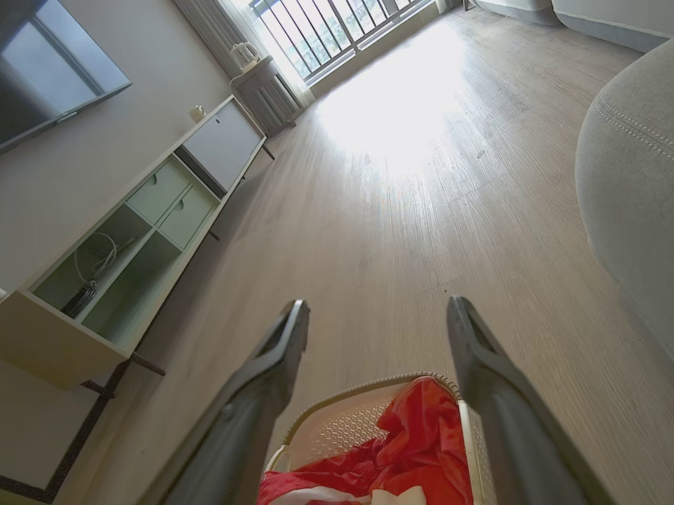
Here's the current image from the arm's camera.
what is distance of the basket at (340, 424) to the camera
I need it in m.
0.53 metres

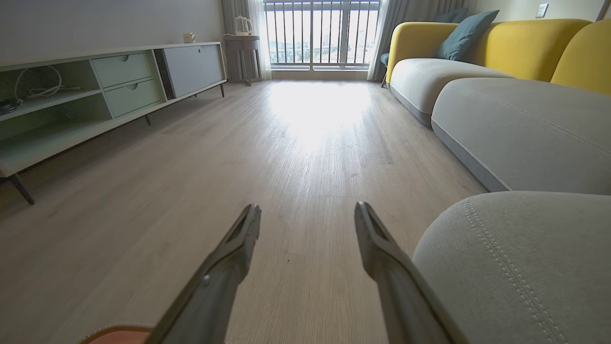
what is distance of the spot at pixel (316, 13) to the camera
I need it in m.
3.26 metres

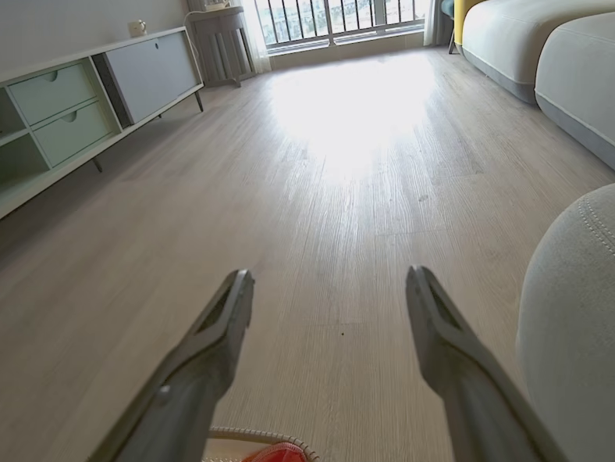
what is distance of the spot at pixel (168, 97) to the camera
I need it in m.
2.14 metres

